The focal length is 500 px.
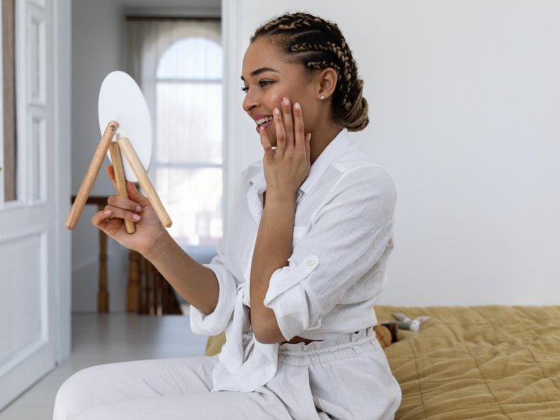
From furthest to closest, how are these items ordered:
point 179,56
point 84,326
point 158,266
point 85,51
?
point 179,56, point 85,51, point 84,326, point 158,266

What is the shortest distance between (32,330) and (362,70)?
211 centimetres

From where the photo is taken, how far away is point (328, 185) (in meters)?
0.95

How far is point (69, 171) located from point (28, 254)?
0.59 m

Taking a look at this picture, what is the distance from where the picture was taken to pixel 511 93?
2.64 meters

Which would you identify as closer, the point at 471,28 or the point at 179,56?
the point at 471,28

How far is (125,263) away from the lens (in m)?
6.18

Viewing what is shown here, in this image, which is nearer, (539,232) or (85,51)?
(539,232)

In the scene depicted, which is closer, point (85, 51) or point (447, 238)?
point (447, 238)

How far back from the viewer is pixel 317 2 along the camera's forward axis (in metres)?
2.58

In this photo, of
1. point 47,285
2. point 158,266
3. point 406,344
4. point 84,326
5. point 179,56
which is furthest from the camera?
point 179,56

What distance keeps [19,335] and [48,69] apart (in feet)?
4.25

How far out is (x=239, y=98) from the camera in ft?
8.50

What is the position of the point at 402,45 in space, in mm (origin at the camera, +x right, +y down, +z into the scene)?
(652, -877, 2634)

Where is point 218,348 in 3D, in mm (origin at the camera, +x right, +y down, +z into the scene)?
(-200, 446, 1607)

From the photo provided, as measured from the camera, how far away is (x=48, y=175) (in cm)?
251

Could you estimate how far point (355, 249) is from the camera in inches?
33.6

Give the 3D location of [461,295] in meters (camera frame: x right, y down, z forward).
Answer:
(1.03, 0.48, 2.79)

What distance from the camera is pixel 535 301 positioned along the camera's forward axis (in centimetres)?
276

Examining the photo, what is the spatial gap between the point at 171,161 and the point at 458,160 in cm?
445

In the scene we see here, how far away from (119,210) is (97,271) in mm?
4637

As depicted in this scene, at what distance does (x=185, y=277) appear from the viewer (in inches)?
39.9

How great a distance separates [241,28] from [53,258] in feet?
5.07
